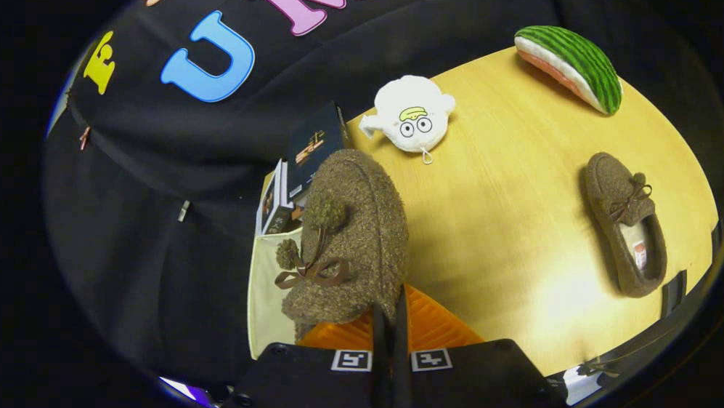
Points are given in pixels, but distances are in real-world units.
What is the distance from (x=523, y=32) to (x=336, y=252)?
1.886ft

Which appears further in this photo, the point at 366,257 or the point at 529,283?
the point at 529,283

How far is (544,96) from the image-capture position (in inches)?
12.98

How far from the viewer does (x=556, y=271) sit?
23.5cm

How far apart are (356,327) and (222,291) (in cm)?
105.4

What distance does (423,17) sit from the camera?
458 mm

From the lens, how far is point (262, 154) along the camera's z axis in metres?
0.873

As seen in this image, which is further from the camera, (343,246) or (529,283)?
(529,283)

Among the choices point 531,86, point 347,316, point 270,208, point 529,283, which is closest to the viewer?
point 347,316

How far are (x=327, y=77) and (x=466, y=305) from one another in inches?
29.84

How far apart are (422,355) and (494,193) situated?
0.347m

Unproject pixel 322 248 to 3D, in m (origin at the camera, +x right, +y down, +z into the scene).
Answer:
(-0.024, 0.030, 0.139)

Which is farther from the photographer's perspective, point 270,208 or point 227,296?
point 227,296

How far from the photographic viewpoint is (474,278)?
1.039 feet

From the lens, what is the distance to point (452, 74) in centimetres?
52.5

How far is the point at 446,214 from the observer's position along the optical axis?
388 millimetres

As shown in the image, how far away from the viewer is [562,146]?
284 mm

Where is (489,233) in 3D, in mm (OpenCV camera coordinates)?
(193, 55, 326)

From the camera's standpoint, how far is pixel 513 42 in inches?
19.37

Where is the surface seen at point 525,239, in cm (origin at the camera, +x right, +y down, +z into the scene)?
(23.4, 6.4, 28.4)

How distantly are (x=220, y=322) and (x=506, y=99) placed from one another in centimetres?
131.0

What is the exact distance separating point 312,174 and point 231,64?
0.536 m

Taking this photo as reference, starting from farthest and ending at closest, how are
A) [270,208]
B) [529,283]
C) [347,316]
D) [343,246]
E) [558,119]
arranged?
1. [270,208]
2. [558,119]
3. [529,283]
4. [343,246]
5. [347,316]
